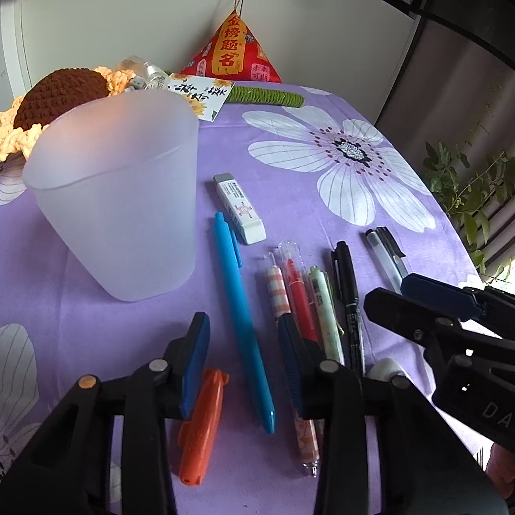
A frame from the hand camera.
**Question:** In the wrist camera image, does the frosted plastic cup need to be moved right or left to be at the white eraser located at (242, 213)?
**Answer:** Right

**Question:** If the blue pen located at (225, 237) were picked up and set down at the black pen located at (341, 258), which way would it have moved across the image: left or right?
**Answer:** Right

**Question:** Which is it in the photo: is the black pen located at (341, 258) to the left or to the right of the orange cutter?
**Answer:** Right

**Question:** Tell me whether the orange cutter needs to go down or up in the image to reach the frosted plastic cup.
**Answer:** Up

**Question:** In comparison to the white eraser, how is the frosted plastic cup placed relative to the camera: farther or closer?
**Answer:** Closer

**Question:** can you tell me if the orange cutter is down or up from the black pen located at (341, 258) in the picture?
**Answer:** Down

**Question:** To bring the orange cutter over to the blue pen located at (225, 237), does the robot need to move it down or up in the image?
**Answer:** Up

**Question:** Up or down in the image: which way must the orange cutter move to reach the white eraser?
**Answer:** Up

